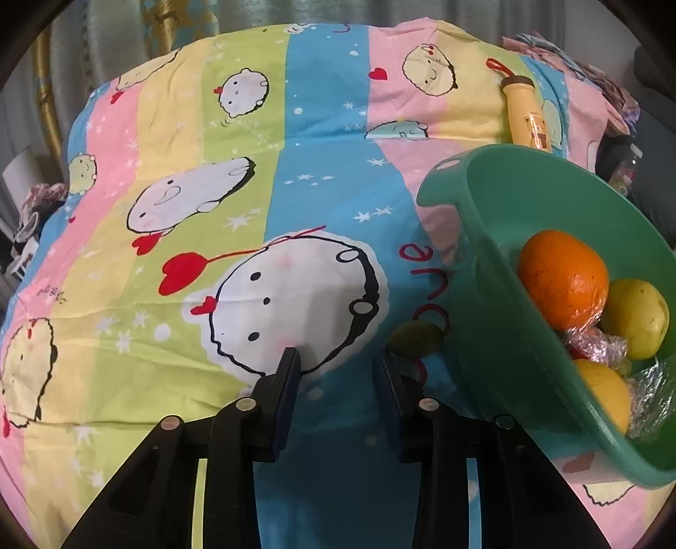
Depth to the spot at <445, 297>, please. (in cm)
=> 14.1 centimetres
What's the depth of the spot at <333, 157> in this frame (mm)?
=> 270 millimetres
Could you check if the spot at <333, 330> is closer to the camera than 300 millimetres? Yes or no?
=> yes
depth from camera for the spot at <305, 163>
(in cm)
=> 26.2 centimetres
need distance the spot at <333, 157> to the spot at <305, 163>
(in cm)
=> 3.4 centimetres
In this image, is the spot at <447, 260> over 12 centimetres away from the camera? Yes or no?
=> yes
